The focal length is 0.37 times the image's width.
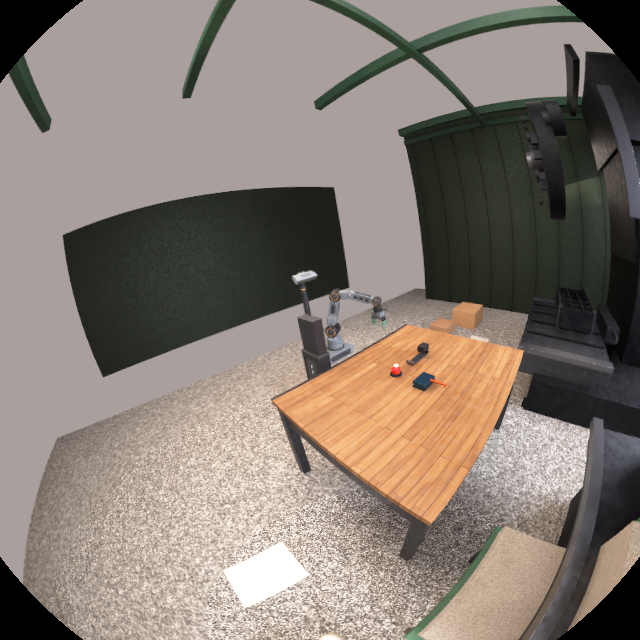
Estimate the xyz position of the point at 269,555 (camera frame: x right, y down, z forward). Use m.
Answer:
(-0.357, 1.665, 1.084)

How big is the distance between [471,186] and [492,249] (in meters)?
1.489

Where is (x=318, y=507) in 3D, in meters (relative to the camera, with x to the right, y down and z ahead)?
(-0.012, 1.478, 1.489)

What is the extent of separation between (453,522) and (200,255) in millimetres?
6812

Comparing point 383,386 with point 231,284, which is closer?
point 383,386

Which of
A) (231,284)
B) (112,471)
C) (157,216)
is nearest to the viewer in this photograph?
(112,471)

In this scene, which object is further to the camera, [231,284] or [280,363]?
[231,284]

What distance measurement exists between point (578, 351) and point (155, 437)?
16.978 feet

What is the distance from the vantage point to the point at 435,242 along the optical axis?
531.2 centimetres

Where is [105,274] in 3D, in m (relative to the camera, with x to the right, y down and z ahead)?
(-5.194, -1.102, 4.093)

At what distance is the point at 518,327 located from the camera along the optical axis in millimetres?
3501

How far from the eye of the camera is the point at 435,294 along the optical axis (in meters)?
5.817

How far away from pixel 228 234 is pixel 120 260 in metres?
3.000

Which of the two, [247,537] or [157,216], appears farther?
[157,216]

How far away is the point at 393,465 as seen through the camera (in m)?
0.944

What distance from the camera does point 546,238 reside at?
307.5 centimetres

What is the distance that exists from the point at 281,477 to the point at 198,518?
2.873 feet

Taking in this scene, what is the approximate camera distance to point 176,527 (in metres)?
1.231

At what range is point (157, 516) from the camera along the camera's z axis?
1296mm

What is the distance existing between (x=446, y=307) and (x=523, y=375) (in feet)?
10.162

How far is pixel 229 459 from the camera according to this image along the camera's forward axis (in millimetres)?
2068

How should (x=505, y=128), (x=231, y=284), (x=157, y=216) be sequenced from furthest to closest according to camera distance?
(x=231, y=284) > (x=157, y=216) > (x=505, y=128)

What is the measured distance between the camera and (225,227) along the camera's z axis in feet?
19.104
